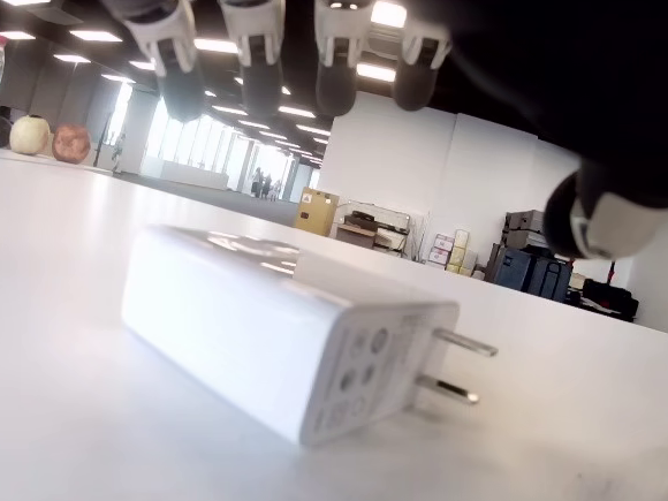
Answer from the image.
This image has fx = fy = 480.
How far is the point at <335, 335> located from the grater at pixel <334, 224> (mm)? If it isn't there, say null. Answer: null
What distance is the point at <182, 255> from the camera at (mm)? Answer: 97 mm
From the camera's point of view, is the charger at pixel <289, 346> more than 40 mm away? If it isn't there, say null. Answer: yes
